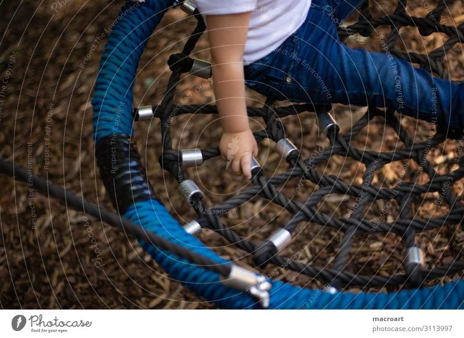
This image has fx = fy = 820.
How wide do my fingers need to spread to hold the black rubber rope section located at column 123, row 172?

The black rubber rope section located at column 123, row 172 has a width of 0.07 meters.

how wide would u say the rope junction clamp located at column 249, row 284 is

In reality, the rope junction clamp located at column 249, row 284 is 0.03 meters wide.

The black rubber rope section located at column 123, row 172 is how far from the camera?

The camera depth at the black rubber rope section located at column 123, row 172 is 1.32 meters.

